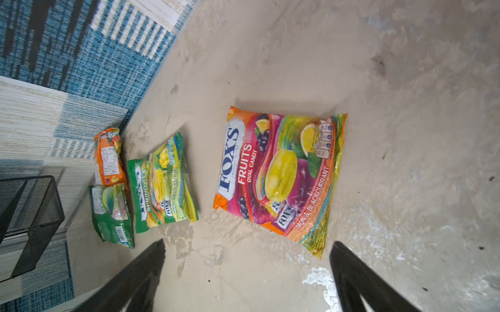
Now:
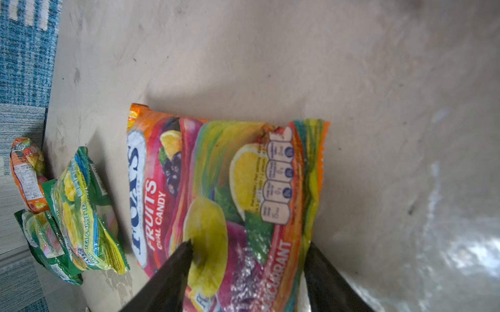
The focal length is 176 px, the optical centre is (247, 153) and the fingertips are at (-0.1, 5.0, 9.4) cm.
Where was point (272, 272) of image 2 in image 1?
[319, 181]
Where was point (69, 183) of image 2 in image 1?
[165, 156]
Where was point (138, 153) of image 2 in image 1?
[238, 131]
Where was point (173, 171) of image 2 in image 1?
[263, 139]
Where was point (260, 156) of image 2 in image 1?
[316, 129]
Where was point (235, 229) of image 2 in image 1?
[302, 162]
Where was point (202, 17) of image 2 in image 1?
[280, 66]
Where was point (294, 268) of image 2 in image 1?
[329, 181]
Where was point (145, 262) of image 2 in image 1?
[232, 195]
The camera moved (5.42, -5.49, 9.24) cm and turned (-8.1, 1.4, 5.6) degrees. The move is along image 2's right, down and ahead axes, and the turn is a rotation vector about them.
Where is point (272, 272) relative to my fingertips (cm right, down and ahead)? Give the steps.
Same point in image 1: (319, 181)
Lens distortion: small
With the camera's turn undone = (319, 181) rotated by (8.1, -1.4, -5.6) degrees = (315, 149)
Parallax in y = 149 − 272 = -123 px
Pixels from centre = 149 − 153 = -4 px
Depth = (focal length × move down − pixels from centre × move ahead) ÷ parallax = (176 × (-5.49) − (-4) × 9.24) ÷ (-123) = (-966.24 − (-36.96)) ÷ (-123) = -929.28 ÷ (-123) = 7.6 cm
Right of the camera ≈ 1.1 cm
Down from the camera ≈ 4.8 cm
Offset = (right, down, depth) − fingertips = (1.1, 4.8, 7.6) − (-0.1, 5.0, 9.4) = (1.2, -0.2, -1.8) cm
Between the fingers? maybe
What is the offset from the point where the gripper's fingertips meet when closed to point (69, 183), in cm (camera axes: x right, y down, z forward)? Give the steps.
Same point in image 1: (165, 156)
Lens distortion: small
With the camera's turn undone = (165, 156) rotated by (8.1, -1.4, -5.6) degrees = (159, 139)
Parallax in x = 159 − 69 = 90 px
Pixels from centre = 159 − 247 = -88 px
Depth = (focal length × move right − pixels from centre × move ahead) ÷ parallax = (176 × 5.42 − (-88) × 9.24) ÷ 90 = (953.92 − (-813.12)) ÷ 90 = 1767.04 ÷ 90 = 19.6 cm
Right of the camera ≈ -19.9 cm
Down from the camera ≈ 3.1 cm
Offset = (right, down, depth) − fingertips = (-19.9, 3.1, 19.6) − (-0.1, 5.0, 9.4) = (-19.8, -1.9, 10.2) cm
Between the fingers? no
